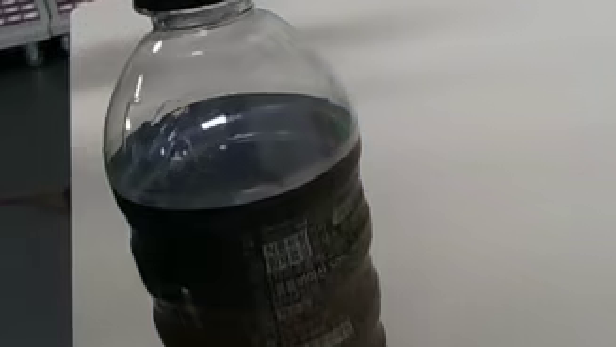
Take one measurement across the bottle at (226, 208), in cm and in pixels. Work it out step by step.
Real size ≈ 6.3 cm
Edge pixels: (127, 223), (362, 190)
Size in the image = √((362 − 127)² + (223 − 190)²) = 237 px
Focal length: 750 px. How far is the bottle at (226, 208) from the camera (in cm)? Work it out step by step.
Distance from the camera = focal length × real size / size in the image = 750 × 6.3 / 237 = 19.9 cm
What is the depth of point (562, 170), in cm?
39.7
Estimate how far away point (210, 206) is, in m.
0.18
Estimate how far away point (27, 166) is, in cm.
240.1
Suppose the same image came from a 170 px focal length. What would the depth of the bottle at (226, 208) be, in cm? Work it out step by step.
Distance from the camera = focal length × real size / size in the image = 170 × 6.3 / 237 = 4.5 cm
